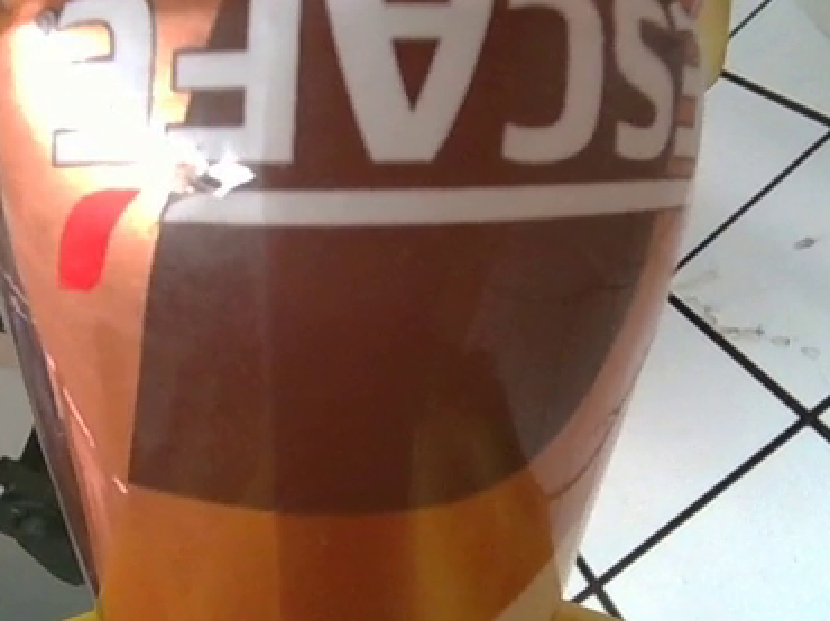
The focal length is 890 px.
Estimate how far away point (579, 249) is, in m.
0.06
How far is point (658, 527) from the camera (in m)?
0.34
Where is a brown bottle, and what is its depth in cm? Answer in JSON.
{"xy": [339, 86], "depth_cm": 5.2}
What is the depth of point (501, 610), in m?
0.06
